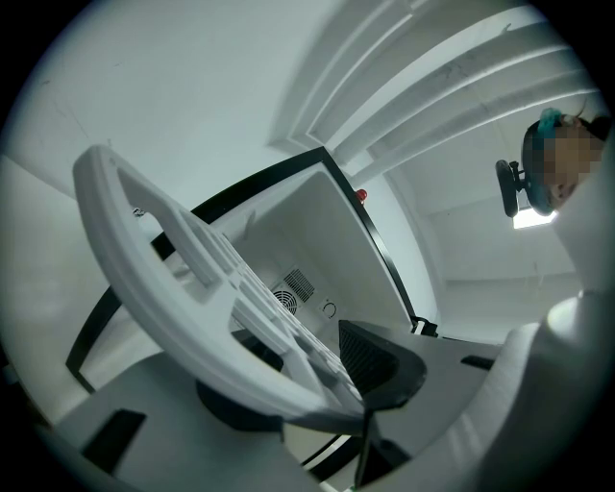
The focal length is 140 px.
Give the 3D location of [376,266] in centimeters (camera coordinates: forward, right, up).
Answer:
(22.0, 10.6, -2.9)

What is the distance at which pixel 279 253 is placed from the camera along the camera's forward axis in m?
0.344

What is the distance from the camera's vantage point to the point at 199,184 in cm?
45.9

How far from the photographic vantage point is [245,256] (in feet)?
1.021

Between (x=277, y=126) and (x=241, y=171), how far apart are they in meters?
0.325

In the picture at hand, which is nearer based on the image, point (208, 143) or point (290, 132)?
point (208, 143)

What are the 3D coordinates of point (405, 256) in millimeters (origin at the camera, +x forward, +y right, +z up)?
(1262, 921, -71)

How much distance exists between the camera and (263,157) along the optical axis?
0.658 m

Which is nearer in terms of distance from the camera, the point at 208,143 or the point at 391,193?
the point at 208,143

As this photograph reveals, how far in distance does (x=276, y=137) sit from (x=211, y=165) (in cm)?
42.7

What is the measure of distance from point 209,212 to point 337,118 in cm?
102.6

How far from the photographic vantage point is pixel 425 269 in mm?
1574

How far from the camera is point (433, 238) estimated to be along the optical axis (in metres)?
1.888

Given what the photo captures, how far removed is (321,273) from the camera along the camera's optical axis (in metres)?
0.379

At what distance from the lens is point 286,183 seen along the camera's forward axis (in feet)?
0.486

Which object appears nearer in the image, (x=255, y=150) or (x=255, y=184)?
(x=255, y=184)

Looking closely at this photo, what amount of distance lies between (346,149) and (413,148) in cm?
41.8

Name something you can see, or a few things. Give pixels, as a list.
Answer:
- white shelf [134, 270]
